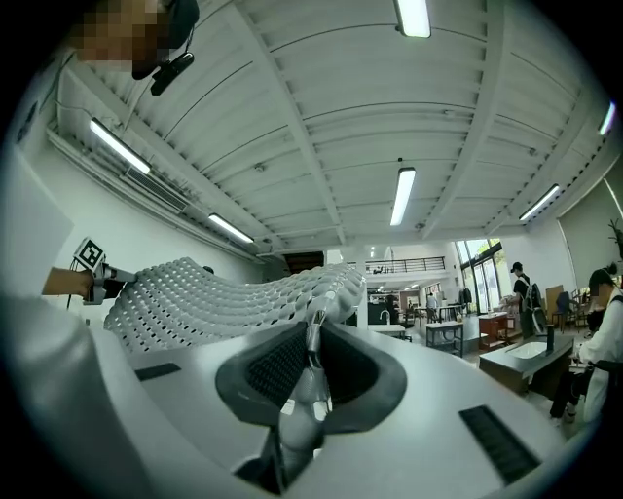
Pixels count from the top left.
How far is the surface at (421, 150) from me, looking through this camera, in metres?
About 1.269 metres
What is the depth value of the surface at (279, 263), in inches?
About 201.3 inches
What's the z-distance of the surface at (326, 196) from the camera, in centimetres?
About 202.1 centimetres
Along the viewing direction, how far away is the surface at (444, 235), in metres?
About 2.690 metres
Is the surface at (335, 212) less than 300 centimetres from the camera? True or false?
True
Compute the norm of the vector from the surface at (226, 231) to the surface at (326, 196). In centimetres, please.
About 274.2 centimetres
